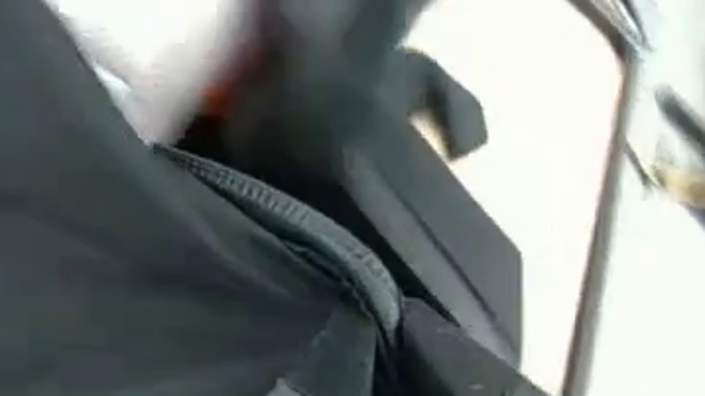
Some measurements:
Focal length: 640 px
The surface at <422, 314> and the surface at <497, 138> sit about 18.4 inches from each other.
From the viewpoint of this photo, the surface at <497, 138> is 21.5 inches away.
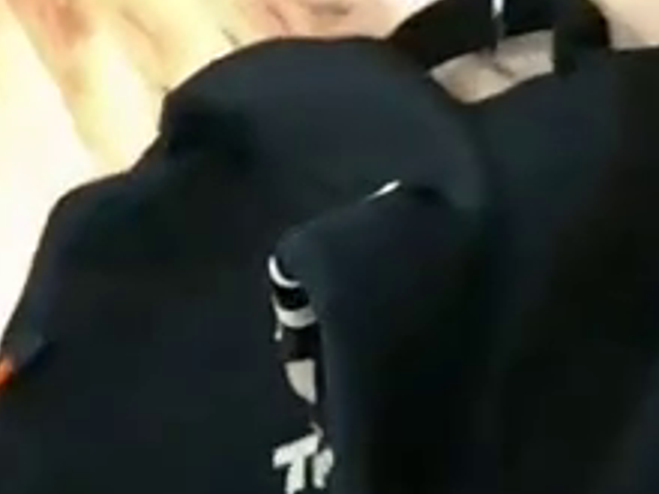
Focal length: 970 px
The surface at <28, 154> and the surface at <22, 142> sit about 0.4 inches from each other.
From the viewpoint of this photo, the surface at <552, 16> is 14.6 inches away.
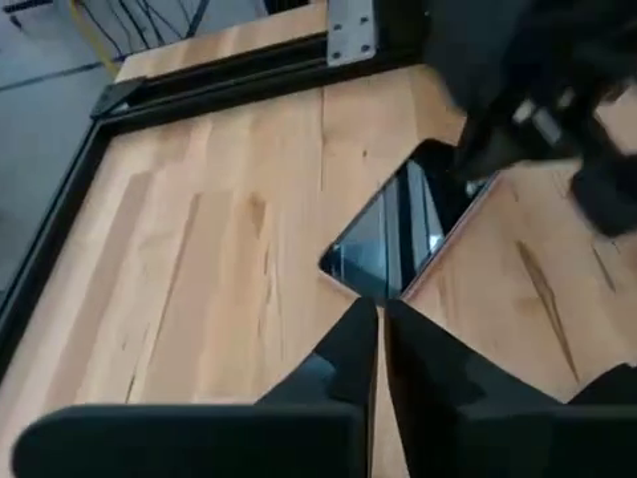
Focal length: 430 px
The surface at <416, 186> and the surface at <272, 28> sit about 13.3 inches from each other.
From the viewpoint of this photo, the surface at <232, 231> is 15.1 inches away.
